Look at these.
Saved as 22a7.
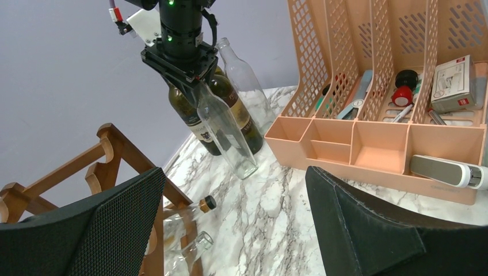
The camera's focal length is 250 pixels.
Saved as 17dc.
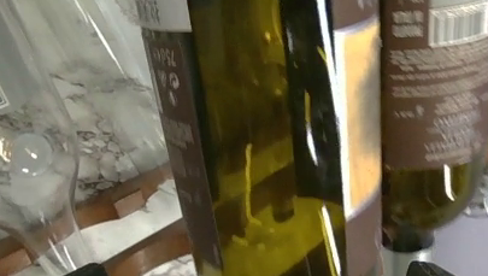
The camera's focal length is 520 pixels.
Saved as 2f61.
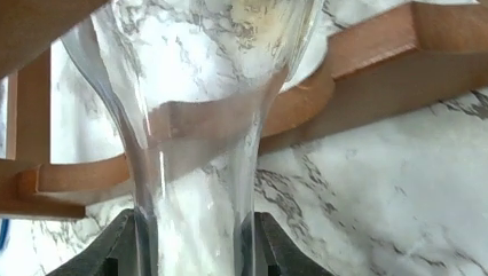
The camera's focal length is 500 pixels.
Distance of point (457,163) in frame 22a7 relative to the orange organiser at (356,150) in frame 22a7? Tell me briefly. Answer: Straight line: 14.7 cm.
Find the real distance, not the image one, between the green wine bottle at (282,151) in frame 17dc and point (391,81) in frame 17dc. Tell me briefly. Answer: Estimated: 8.4 cm.
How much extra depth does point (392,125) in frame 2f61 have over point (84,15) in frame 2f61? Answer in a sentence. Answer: Depth difference is 8.3 cm.
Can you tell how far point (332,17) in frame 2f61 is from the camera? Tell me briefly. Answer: Around 19.9 cm.
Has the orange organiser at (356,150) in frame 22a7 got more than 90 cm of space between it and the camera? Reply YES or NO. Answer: NO
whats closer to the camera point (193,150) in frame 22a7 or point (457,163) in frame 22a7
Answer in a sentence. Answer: That's point (457,163) in frame 22a7.
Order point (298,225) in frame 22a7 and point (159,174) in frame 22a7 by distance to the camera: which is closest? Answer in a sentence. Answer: Point (159,174) in frame 22a7 is closest.
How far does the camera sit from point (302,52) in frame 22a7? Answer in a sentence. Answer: That's 56.8 cm.
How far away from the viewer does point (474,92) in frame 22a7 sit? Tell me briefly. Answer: 42.3 cm, roughly.
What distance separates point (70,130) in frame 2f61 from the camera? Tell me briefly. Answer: Estimated at 30.8 cm.
